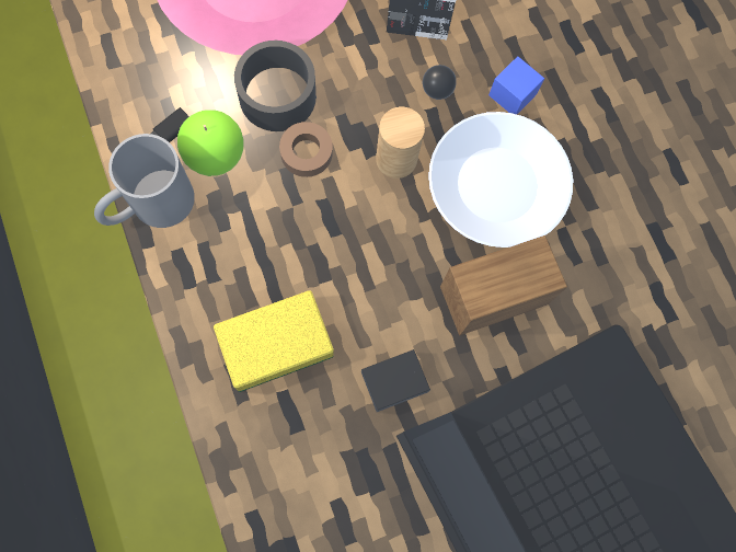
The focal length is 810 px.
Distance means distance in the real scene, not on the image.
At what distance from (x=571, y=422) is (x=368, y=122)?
16.21 inches

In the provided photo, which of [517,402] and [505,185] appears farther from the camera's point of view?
[505,185]

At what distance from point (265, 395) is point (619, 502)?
1.270 feet

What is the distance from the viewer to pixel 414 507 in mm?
841

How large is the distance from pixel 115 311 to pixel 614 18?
42.21 inches

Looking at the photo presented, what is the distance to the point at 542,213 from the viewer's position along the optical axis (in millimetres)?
919

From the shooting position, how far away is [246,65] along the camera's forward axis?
0.924 meters

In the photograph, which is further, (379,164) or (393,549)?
(379,164)

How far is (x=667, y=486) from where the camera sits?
84.4cm

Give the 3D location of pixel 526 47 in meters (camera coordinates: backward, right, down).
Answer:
(-0.986, 0.194, -0.279)

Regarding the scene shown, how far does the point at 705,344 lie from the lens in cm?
89.8

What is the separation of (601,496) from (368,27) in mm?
604

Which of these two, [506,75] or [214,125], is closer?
[214,125]

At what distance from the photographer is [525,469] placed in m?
0.842

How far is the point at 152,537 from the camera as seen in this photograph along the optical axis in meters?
1.484

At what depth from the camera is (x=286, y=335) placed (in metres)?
0.846

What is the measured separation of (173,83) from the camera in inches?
37.67

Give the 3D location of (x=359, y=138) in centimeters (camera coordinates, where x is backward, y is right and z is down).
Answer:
(-94.7, -1.0, -16.2)

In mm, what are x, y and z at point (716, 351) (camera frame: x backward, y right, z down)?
(-896, 387, 83)

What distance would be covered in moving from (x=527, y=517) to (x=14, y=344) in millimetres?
1008

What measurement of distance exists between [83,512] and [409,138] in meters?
1.026
